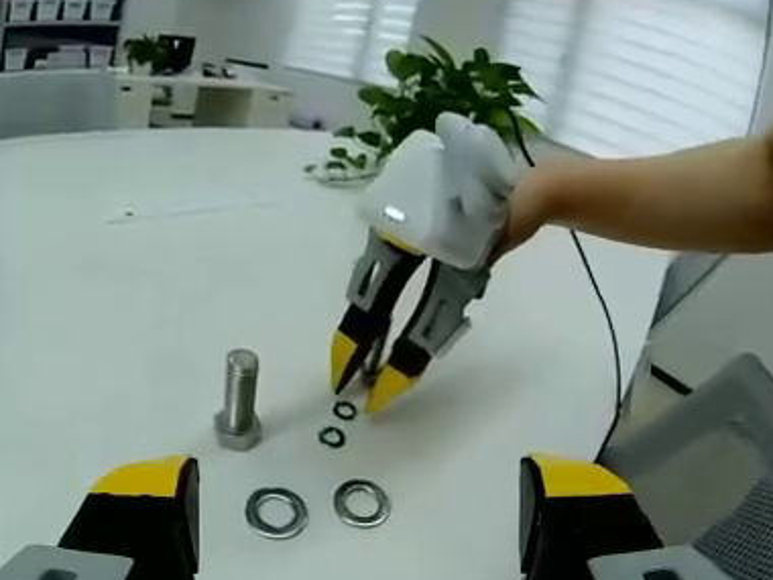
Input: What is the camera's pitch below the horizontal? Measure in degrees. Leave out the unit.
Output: 26
